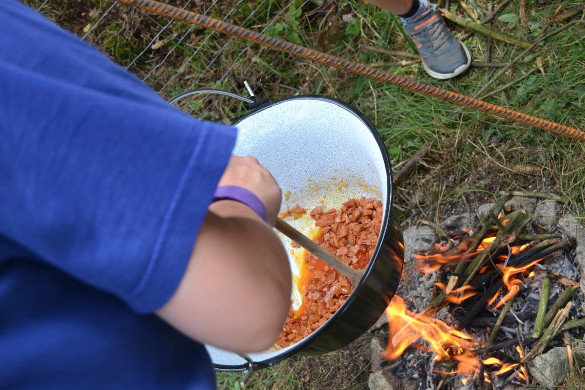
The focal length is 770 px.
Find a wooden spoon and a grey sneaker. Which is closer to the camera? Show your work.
Wooden spoon: at (320, 252), depth ≈ 110.8 cm
Grey sneaker: at (438, 45), depth ≈ 143.8 cm
Comparison: 110.8 < 143.8
Answer: wooden spoon
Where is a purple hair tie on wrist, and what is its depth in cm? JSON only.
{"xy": [241, 199], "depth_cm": 73.0}
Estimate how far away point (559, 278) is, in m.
1.174
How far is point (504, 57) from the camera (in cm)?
142.9
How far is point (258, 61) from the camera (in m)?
1.669
